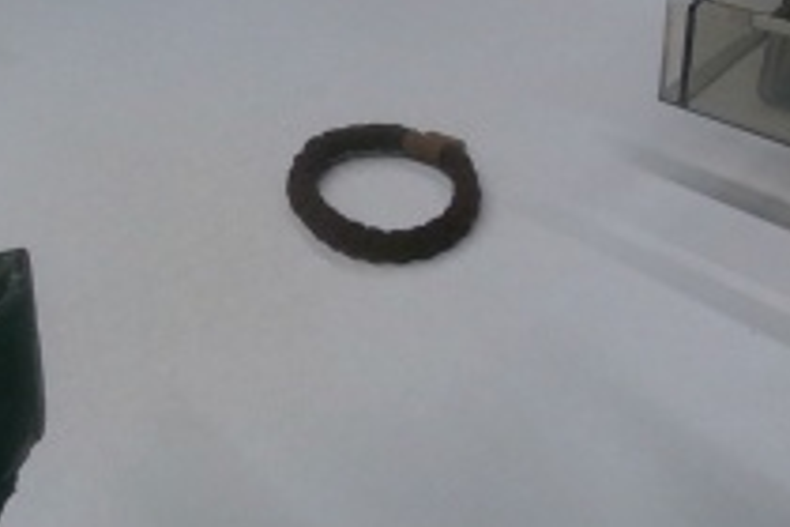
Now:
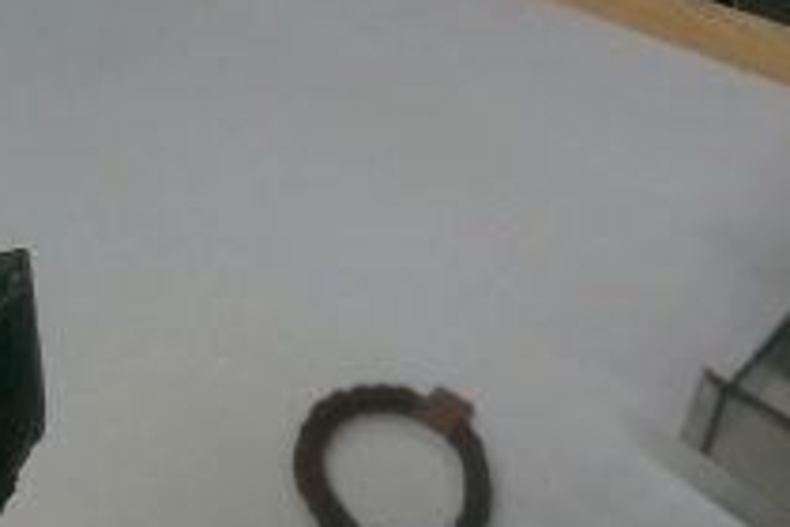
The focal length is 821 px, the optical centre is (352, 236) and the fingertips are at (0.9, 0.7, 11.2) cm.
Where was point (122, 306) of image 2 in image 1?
[128, 105]
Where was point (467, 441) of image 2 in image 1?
[456, 162]
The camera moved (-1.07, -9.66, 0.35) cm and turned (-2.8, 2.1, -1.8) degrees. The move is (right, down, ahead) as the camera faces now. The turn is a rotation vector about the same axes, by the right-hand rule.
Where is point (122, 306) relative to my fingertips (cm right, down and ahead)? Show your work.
Same point in image 1: (128, 105)
Lens distortion: small
Without the rotation = (128, 105) rotated by (2.8, -2.1, 1.8) degrees = (98, 54)
Disparity in y = 54 - 306 = -252 px
Pixels from centre = 54 - 236 = -182 px
Depth = (focal length * move down - pixels from centre * move ahead) / disparity = (821 * (-9.66) - (-182) * 0.35) / (-252) = (-7930.86 - (-63.7)) / (-252) = -7867.16 / (-252) = 31.2 cm
Right of the camera = (x - centre x) * depth / focal length = (122 - 352) * 31.2 / 821 = -8.7 cm
Down from the camera = (y - centre y) * depth / focal length = (306 - 236) * 31.2 / 821 = 2.7 cm
Offset = (right, down, depth) - fingertips = (-8.7, 2.7, 31.2) - (0.9, 0.7, 11.2) = (-9.6, 2.0, 20.0) cm
Between the fingers? no
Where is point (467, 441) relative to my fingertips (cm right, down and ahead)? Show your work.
Same point in image 1: (456, 162)
Lens distortion: small
Without the rotation = (456, 162) rotated by (2.8, -2.1, 1.8) degrees = (429, 125)
Disparity in y = 125 - 441 = -316 px
Pixels from centre = 125 - 236 = -111 px
Depth = (focal length * move down - pixels from centre * move ahead) / disparity = (821 * (-9.66) - (-111) * 0.35) / (-316) = (-7930.86 - (-38.85)) / (-316) = -7892.01 / (-316) = 25.0 cm
Right of the camera = (x - centre x) * depth / focal length = (467 - 352) * 25.0 / 821 = 3.5 cm
Down from the camera = (y - centre y) * depth / focal length = (441 - 236) * 25.0 / 821 = 6.2 cm
Offset = (right, down, depth) - fingertips = (3.5, 6.2, 25.0) - (0.9, 0.7, 11.2) = (2.6, 5.5, 13.8) cm
Between the fingers? no
